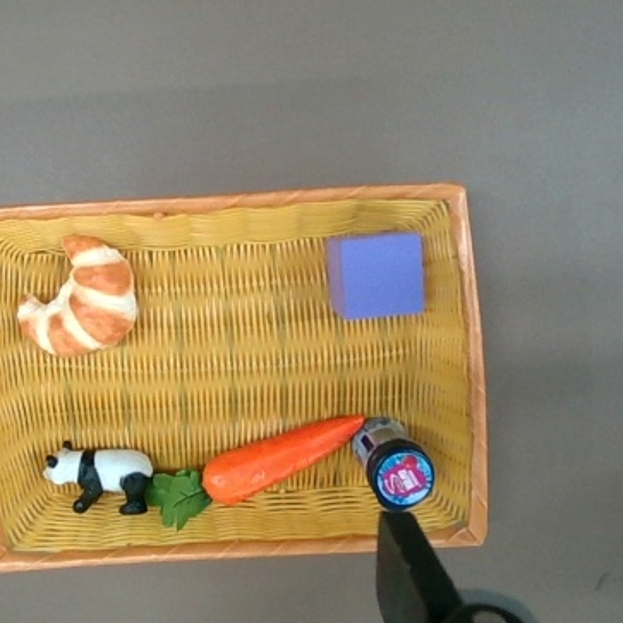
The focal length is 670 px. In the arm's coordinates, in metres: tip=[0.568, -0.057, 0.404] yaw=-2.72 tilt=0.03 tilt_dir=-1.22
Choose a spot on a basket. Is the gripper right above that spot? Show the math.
Basket: at (239, 352)
Going straight down, the gripper lands at: (211, 346)
Error right in the image ≈ 0.024 m
Error up in the image ≈ -0.006 m
Image right, in the arm's axes = (cos(yaw), sin(yaw)) = (cos(-2.72), sin(-2.72)) = (-0.912, -0.409)
Image up, in the arm's axes = (-sin(yaw), cos(yaw)) = (0.409, -0.912)
Move = error right × image right + error up × image up = 0.024 × (-0.912, -0.409) + (-0.006) × (0.409, -0.912) = (-0.024, -0.004) m
Goal = tip + move = (0.568, -0.057) + (-0.024, -0.004) = (0.544, -0.061) m
Length of the move = √((-0.024)² + (-0.004)²) = 0.024 m
Lined up (within 0.02 m)? 0.024 ≥ 0.02, so no
